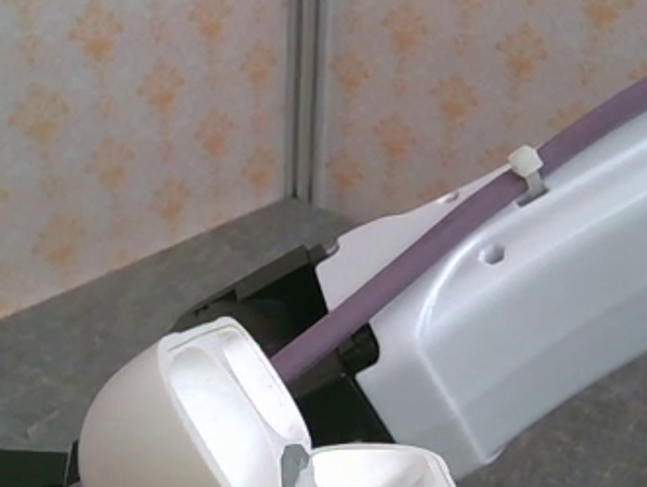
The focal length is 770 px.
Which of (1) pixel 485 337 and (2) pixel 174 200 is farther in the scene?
(2) pixel 174 200

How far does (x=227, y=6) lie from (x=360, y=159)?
236 mm

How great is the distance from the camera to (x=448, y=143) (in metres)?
0.877

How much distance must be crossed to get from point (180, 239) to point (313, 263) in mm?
690

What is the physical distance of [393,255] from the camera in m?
0.198

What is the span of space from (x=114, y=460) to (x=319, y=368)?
0.385 ft

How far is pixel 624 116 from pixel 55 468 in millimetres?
183

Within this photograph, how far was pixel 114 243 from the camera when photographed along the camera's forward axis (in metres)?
0.820

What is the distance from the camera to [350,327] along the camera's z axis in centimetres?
17.8

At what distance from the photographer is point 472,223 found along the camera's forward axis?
0.184 meters

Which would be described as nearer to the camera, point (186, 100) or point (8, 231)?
point (8, 231)

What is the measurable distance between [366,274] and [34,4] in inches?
23.00

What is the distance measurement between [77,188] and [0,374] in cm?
21.1

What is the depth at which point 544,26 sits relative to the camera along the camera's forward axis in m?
0.768

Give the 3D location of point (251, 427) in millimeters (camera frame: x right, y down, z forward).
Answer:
(-7, 18, 72)

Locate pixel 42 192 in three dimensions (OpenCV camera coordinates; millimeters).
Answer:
(-260, -45, 737)

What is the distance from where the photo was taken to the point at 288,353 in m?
0.175

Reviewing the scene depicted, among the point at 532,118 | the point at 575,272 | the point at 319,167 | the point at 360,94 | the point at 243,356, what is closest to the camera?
the point at 243,356

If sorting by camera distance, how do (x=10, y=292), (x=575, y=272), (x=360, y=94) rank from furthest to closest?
(x=360, y=94)
(x=10, y=292)
(x=575, y=272)

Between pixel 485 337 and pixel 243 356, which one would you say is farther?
pixel 485 337

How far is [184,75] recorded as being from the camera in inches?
32.79

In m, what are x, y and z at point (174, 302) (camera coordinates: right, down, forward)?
(-0.141, 0.057, 0.743)

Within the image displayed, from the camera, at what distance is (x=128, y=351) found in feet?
2.180
